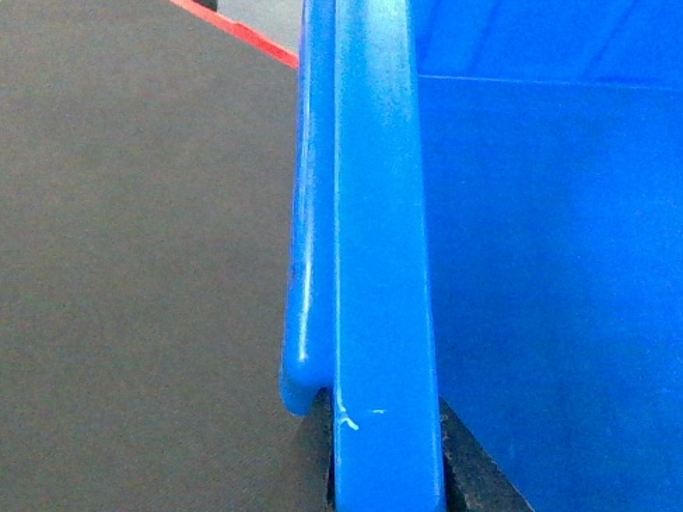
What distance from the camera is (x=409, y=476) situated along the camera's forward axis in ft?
0.236

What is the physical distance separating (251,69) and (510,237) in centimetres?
54.7

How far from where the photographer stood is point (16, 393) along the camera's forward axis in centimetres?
37.2

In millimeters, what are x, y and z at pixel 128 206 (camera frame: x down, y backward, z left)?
(-47, -528, 201)

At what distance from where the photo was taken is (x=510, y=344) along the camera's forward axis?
0.256 metres

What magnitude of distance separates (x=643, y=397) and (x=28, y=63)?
0.780 m

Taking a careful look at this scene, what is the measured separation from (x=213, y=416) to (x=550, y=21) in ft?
0.998

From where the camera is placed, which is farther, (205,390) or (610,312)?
(205,390)

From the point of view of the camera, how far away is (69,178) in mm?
555

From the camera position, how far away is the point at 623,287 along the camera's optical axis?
0.264 meters

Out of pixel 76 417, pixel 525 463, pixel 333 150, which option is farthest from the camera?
pixel 76 417

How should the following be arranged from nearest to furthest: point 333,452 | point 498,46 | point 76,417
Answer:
1. point 333,452
2. point 498,46
3. point 76,417

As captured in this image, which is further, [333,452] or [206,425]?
[206,425]

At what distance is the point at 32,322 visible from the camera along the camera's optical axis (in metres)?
0.418

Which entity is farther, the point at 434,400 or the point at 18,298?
the point at 18,298

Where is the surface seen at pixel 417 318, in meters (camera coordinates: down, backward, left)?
(0.009, -0.083, -0.011)

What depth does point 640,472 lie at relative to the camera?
23.2 cm

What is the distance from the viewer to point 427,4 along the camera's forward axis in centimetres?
25.0

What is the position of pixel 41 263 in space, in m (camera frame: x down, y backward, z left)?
(0.007, -0.466, 0.251)

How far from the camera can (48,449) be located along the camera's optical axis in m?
0.346

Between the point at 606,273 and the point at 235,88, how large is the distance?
1.789 feet

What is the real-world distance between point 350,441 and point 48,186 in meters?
0.556

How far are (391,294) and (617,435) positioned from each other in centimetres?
20.1
